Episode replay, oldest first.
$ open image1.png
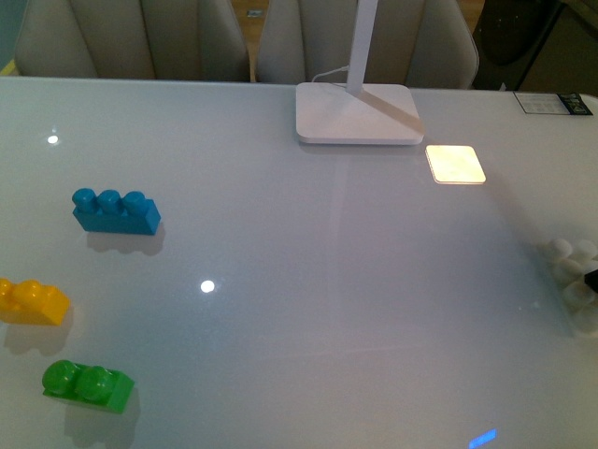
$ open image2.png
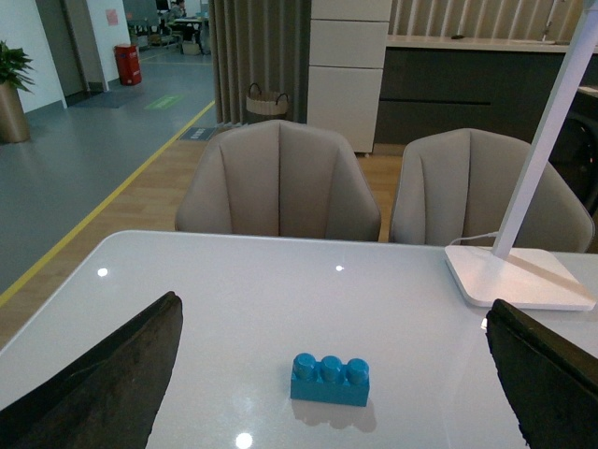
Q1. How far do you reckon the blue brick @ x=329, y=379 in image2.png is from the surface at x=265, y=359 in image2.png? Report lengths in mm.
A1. ~116 millimeters

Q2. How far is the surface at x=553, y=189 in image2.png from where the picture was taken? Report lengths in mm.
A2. That's 848 millimeters.

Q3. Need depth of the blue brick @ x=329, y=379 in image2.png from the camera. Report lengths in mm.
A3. The camera is 443 millimeters from the blue brick @ x=329, y=379 in image2.png.

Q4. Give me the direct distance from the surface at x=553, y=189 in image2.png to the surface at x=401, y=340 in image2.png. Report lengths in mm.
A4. About 575 millimeters apart.

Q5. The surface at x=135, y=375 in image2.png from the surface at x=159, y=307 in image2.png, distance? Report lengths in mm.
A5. That's roughly 17 millimeters.

